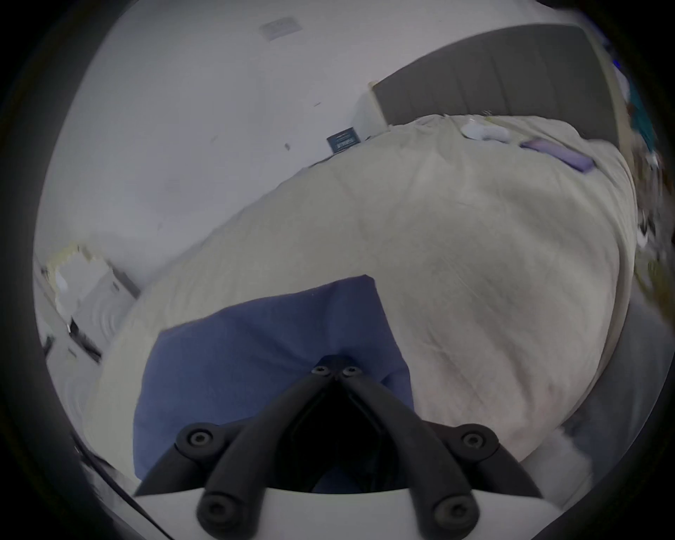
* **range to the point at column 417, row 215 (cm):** 21.4
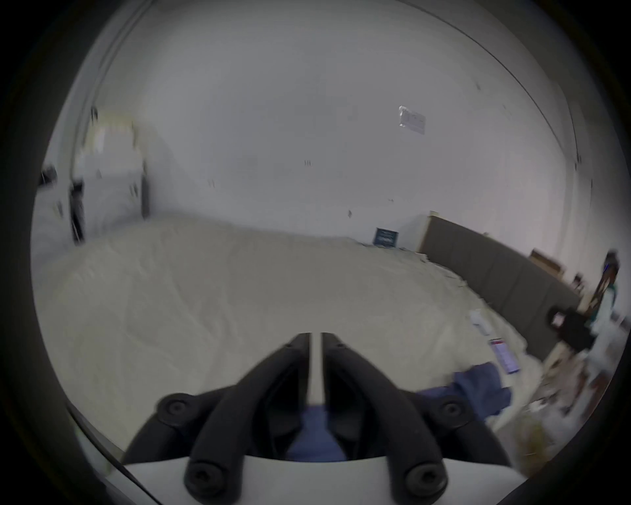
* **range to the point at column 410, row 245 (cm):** 132.0
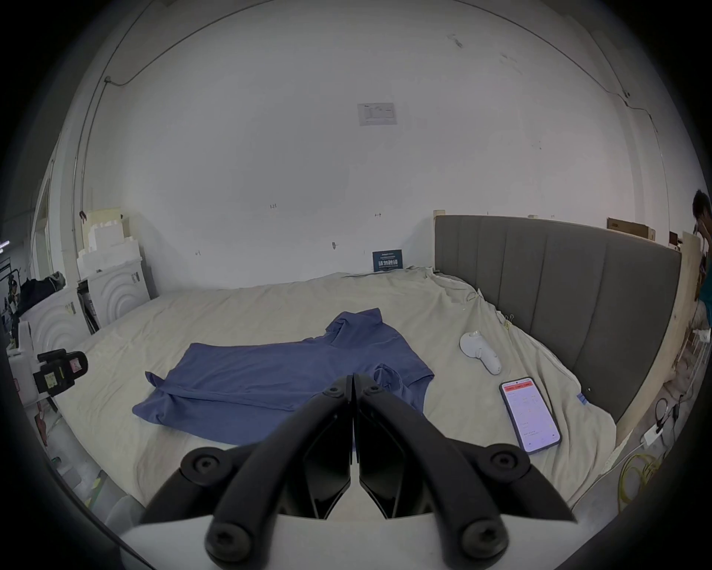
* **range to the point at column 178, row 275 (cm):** 124.1
